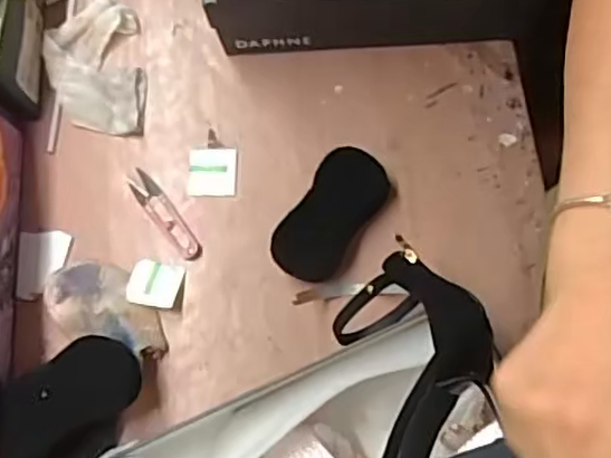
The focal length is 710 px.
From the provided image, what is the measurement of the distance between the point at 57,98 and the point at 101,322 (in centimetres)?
22.8

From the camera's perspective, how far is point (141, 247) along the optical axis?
0.672 m

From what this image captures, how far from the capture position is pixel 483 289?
0.626 metres

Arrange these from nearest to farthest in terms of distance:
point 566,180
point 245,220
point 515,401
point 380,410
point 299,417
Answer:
point 515,401 → point 566,180 → point 299,417 → point 380,410 → point 245,220

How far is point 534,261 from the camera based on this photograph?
0.628 metres

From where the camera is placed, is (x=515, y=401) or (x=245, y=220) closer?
(x=515, y=401)

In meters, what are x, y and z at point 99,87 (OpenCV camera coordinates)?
(-0.199, -0.137, 0.693)

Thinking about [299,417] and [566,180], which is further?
[299,417]

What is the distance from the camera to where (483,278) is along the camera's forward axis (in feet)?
2.064

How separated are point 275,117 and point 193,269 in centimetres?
16.5

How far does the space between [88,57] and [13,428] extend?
0.351 meters

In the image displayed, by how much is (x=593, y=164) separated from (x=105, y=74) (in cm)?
50.9

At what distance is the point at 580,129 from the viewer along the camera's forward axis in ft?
1.075

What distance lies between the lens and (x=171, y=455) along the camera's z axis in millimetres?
618

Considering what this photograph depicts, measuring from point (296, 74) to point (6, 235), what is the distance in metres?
0.307

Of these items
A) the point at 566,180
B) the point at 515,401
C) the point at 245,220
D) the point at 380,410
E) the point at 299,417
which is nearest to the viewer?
the point at 515,401

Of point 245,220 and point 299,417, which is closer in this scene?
point 299,417

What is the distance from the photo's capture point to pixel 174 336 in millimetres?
640

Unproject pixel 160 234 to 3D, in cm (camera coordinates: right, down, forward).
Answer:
(-13.4, 0.4, 66.4)

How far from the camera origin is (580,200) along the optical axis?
1.061 ft

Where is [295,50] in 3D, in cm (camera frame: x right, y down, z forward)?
(-0.9, -17.6, 69.7)

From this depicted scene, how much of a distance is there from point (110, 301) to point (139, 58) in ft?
0.799

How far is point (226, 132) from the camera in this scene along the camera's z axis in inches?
27.01
